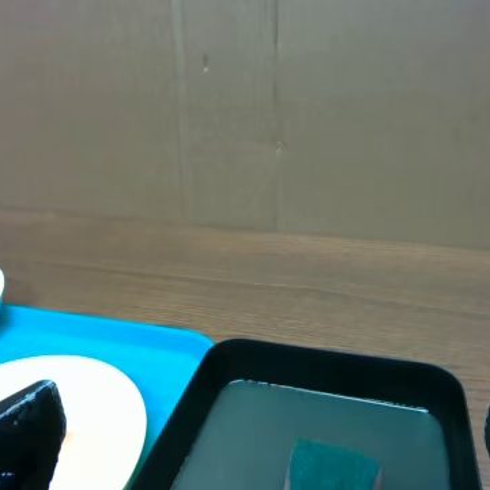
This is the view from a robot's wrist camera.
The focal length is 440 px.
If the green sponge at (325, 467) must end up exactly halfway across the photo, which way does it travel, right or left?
Left.
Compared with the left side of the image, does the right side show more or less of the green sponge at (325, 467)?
More.
